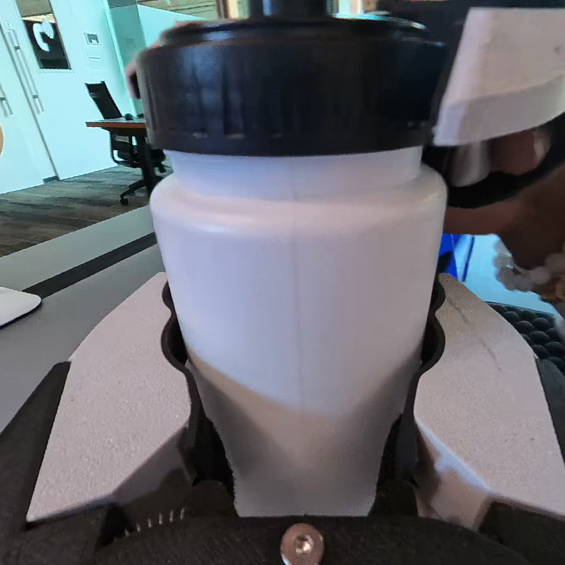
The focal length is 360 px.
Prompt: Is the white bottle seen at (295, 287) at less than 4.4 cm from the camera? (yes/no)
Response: no

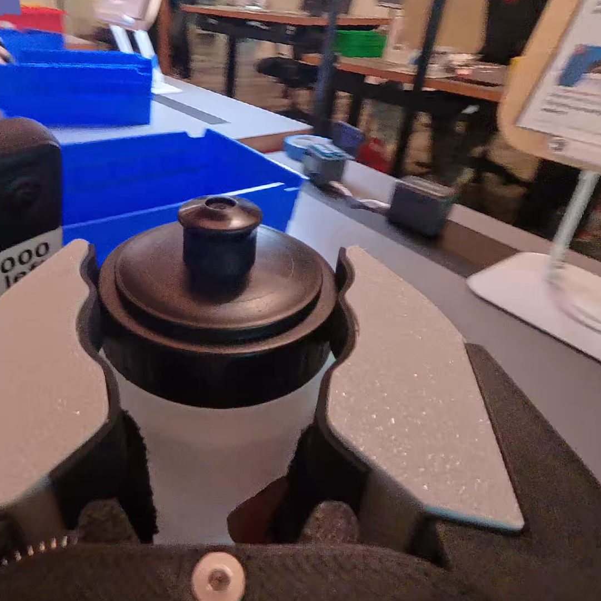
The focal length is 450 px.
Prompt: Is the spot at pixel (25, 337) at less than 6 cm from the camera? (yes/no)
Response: no

